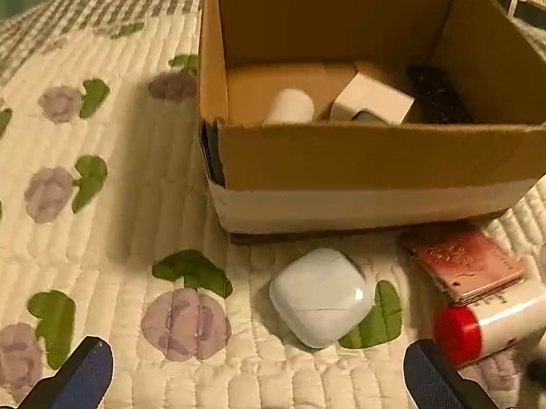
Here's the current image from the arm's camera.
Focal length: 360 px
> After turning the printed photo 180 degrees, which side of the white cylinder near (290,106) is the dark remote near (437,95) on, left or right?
left
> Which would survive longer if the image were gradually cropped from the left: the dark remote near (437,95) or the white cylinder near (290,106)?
the dark remote
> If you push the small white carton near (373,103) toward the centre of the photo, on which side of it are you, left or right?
right
